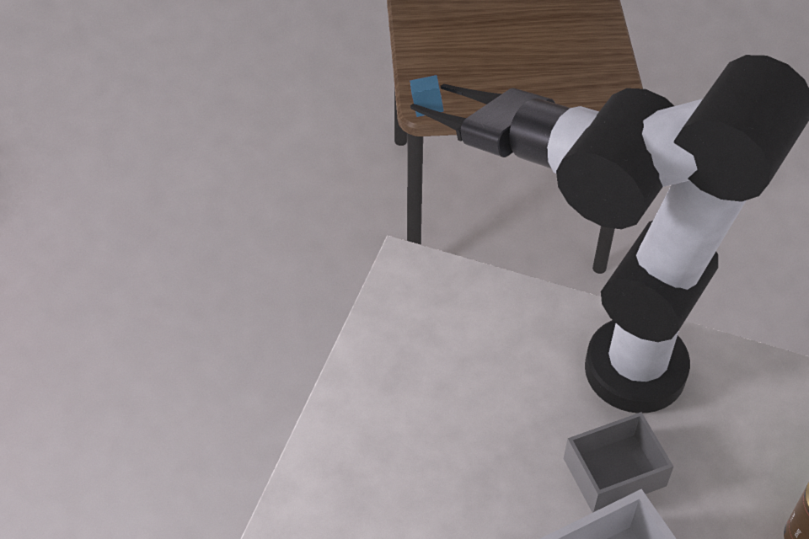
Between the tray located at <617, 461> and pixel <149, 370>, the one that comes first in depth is the tray located at <617, 461>.
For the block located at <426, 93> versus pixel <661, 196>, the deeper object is pixel <661, 196>.
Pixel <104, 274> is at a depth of 2.57 m.
